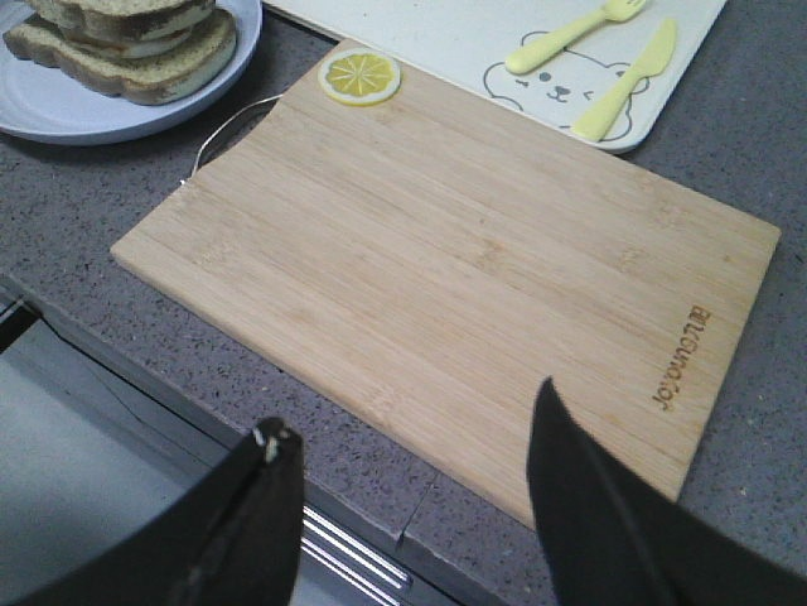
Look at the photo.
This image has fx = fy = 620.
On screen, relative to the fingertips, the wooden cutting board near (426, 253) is higher.
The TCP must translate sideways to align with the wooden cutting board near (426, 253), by 1.1 centimeters right.
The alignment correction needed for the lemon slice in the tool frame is 3.6 centimeters left and 5.6 centimeters up.
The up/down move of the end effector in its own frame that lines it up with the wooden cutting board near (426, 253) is 3.9 centimeters down.
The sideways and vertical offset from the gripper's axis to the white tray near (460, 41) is 4.2 centimeters right and 8.1 centimeters up.
